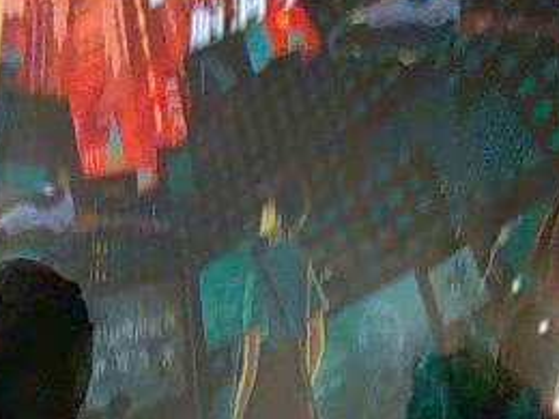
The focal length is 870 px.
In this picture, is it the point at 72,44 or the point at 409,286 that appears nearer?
the point at 409,286

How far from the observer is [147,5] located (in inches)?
7.12

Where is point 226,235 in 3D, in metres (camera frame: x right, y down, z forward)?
(-0.009, 0.004, 0.149)

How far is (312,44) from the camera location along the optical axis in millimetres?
143

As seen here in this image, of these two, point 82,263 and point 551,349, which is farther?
point 82,263

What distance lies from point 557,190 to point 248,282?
56mm

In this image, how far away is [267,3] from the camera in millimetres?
153

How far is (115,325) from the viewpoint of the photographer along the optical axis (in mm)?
166

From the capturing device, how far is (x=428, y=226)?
0.118 m

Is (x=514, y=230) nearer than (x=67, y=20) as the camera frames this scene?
Yes

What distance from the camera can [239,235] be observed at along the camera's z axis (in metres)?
0.147

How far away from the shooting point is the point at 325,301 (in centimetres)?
13.0

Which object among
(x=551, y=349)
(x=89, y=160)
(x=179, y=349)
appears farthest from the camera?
(x=89, y=160)

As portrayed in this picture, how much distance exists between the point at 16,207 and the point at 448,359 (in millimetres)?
121

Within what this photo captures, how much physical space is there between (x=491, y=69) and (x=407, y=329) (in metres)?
0.037

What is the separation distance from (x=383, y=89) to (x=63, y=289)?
57mm

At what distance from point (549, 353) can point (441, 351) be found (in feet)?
0.051

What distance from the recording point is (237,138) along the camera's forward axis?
0.152m

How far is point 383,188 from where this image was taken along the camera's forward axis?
0.411 feet

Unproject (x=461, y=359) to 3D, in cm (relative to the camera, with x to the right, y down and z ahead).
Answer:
(2.3, 1.9, 11.0)

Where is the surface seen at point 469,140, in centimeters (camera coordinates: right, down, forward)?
(2.5, -0.9, 11.6)

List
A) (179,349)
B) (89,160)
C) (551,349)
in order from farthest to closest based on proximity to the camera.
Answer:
(89,160), (179,349), (551,349)

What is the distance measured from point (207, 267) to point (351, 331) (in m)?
0.035
